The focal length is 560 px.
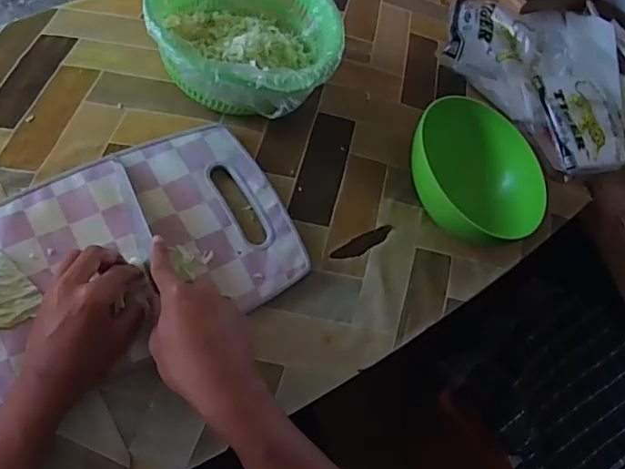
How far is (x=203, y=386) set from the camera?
1.415 ft

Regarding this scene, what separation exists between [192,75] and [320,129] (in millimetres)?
208

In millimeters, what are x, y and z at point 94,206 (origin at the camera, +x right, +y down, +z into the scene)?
(-226, -30, 551)

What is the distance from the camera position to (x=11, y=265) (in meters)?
0.49

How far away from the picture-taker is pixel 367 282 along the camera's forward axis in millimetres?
636

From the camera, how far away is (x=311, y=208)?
651 mm

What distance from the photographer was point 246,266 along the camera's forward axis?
576 mm

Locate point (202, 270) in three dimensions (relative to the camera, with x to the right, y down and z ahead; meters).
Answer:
(-0.110, 0.036, 0.556)

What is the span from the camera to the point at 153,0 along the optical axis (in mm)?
564

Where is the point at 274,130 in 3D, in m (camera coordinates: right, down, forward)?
(-0.044, -0.126, 0.681)

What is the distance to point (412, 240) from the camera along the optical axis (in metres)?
0.68

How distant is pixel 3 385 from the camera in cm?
43.8

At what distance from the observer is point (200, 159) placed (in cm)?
61.2
